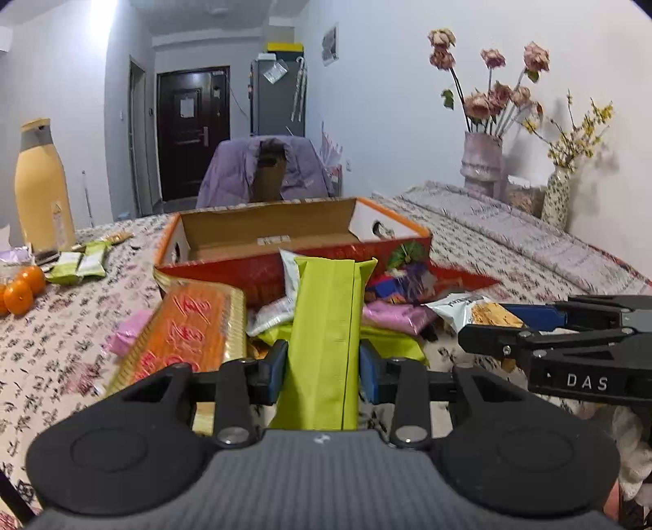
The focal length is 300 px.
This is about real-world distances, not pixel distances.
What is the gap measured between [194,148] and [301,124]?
2170 millimetres

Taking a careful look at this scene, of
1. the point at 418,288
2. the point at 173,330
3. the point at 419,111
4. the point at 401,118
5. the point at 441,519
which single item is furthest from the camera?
the point at 401,118

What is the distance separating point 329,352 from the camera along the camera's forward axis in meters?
0.141

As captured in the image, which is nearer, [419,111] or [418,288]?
[418,288]

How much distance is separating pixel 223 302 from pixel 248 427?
0.214 m

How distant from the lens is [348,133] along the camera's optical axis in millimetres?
2032

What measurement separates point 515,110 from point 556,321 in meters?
0.867

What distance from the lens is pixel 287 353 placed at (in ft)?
0.465

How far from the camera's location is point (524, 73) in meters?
0.552

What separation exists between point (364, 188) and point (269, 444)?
77.93 inches

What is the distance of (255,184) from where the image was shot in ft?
4.319

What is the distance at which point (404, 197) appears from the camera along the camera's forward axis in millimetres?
898

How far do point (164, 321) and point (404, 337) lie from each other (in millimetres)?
193

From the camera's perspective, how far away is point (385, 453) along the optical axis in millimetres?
53

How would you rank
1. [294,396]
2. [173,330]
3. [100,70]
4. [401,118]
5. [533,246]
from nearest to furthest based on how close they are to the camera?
[294,396]
[173,330]
[533,246]
[401,118]
[100,70]

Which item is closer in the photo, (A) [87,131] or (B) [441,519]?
(B) [441,519]

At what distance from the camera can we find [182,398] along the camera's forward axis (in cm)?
7.6

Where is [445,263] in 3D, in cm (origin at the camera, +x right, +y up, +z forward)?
(19.5, 1.4, 46.2)

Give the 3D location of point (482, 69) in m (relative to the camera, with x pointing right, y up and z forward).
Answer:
(0.577, 0.736, 0.816)

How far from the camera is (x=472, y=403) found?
0.069 meters

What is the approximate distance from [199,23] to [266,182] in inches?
145.73

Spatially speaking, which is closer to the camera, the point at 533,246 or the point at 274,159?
the point at 533,246

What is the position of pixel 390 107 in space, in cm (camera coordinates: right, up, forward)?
(36.8, 89.8, 146.6)
